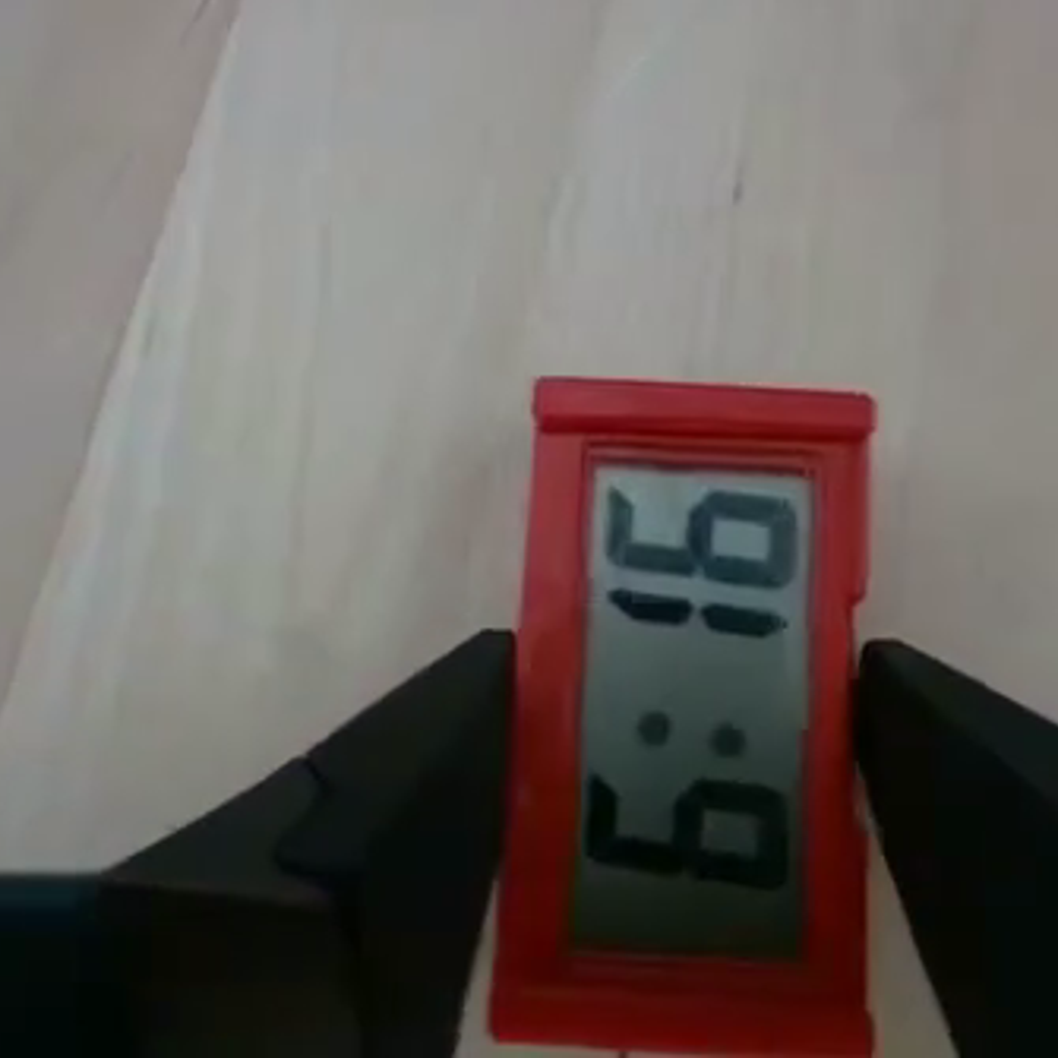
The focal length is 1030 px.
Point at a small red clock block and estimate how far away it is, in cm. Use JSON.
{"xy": [699, 709], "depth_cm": 9.4}
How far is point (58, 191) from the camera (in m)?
0.12
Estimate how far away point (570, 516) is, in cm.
9.8
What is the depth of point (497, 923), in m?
0.09
